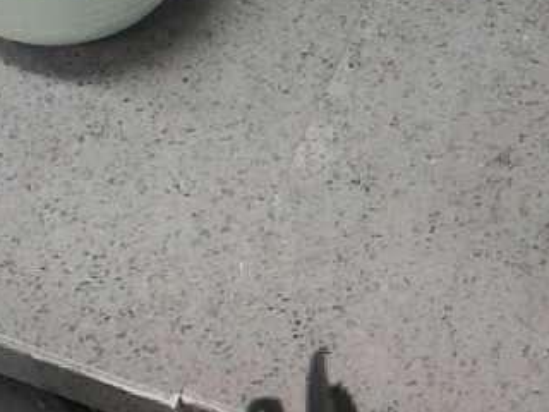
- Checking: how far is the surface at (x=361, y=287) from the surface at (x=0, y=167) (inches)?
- Around 6.3 in, point to point.
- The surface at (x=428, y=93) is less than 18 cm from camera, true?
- no
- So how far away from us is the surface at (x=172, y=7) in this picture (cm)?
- Somewhere near 41.1 cm.
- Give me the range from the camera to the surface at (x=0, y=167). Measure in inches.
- Maybe 14.1 in.
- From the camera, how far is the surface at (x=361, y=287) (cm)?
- 32.3 cm.
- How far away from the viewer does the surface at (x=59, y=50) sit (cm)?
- The surface at (x=59, y=50) sits about 39.7 cm away.
